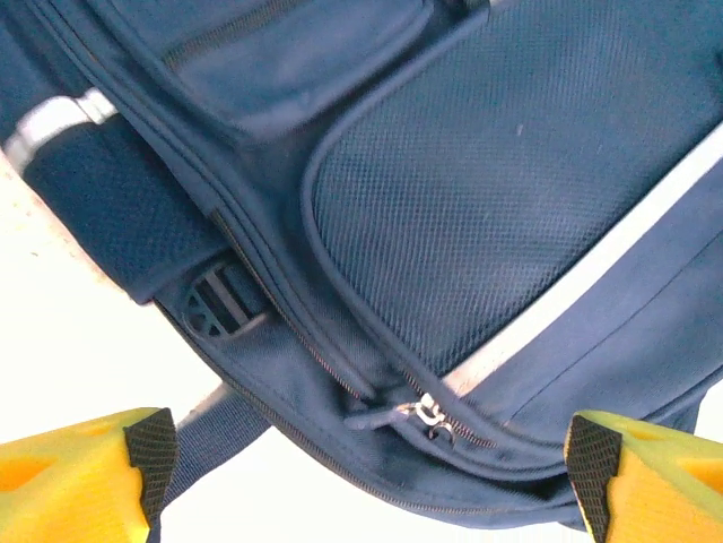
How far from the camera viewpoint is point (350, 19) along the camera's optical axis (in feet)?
0.58

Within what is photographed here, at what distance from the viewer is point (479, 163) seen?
0.545 feet

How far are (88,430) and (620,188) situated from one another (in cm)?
18.5

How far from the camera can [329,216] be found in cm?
15.7

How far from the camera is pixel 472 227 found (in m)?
0.16

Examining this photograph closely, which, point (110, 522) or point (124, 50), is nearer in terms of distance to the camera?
point (110, 522)

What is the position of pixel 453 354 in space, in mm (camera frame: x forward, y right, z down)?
(156, 33, 30)

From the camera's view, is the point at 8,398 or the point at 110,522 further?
the point at 8,398

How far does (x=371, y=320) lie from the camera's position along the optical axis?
15.4 cm

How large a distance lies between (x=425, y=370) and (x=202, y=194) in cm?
10.7

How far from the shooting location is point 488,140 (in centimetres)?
16.8

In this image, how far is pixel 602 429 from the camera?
7.9 centimetres

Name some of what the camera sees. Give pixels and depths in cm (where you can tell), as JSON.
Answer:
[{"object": "mesh pocket", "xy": [486, 192]}, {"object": "backpack", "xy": [633, 341], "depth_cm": 17.3}, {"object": "black buckle", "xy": [220, 309], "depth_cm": 18.0}, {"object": "pale tabletop", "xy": [68, 341], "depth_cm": 19.1}]

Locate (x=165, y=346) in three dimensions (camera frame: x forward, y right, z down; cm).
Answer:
(20.6, -9.2, 3.6)

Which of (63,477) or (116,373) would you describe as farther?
(116,373)

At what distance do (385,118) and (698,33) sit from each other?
142 mm

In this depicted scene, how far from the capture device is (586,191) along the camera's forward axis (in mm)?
167

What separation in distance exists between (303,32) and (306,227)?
0.08 m
